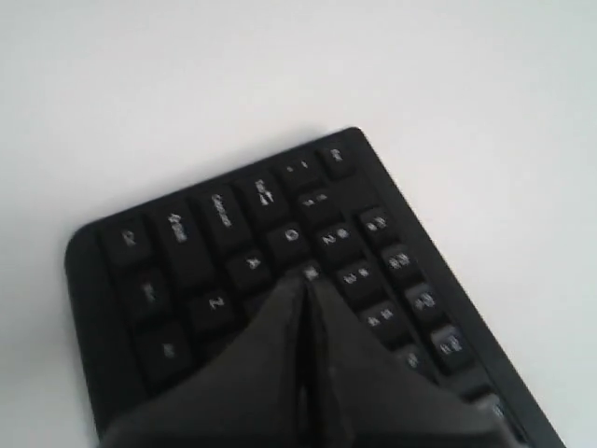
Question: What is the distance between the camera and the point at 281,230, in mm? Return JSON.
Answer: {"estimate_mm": 191}

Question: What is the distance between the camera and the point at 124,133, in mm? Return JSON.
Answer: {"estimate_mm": 227}

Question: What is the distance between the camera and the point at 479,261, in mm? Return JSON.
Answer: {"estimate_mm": 218}

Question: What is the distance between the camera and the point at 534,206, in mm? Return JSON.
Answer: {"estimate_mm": 235}

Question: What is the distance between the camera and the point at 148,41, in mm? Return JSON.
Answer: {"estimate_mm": 255}

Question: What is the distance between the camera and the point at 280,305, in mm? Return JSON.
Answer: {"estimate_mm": 98}

